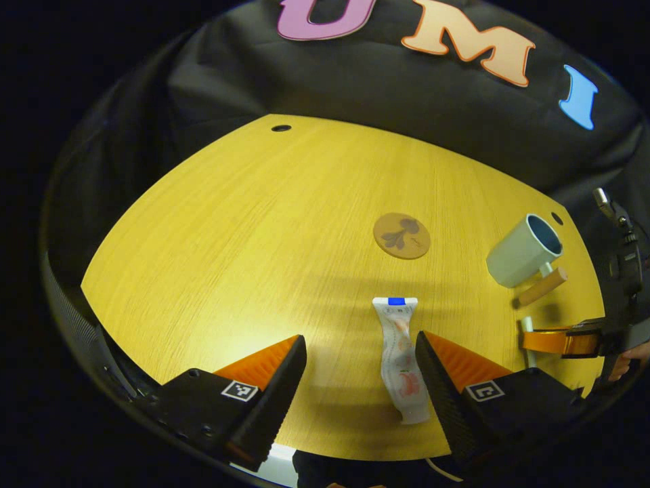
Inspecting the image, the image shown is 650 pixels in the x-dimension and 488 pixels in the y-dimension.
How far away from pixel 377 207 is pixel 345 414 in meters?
0.314

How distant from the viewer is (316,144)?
451 millimetres

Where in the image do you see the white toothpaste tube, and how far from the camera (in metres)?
(399, 352), 0.175 metres

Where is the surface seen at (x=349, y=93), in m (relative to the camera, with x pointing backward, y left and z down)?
(-0.459, -0.042, -0.471)

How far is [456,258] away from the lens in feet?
0.876

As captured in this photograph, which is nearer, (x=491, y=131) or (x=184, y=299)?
(x=184, y=299)

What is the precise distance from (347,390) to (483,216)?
39.8 centimetres

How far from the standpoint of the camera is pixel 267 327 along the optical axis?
0.204 meters

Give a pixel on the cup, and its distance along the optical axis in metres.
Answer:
[523, 244], 0.182 metres

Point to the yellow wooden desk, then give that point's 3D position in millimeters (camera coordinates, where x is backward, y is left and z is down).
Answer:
(255, 244), at (-269, 90, 0)

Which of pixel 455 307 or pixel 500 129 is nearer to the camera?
pixel 455 307

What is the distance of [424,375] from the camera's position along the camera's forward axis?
10.2 cm

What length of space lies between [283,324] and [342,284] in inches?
3.30

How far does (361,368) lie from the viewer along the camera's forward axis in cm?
17.9

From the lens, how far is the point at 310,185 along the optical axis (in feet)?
1.145

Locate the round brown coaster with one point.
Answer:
(401, 234)

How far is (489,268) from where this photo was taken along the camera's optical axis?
0.251m

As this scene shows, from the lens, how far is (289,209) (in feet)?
1.020

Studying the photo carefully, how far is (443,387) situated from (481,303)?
216 mm

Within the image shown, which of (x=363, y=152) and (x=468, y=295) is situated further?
(x=363, y=152)

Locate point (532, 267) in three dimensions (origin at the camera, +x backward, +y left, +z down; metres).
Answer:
(-0.178, -0.259, 0.032)
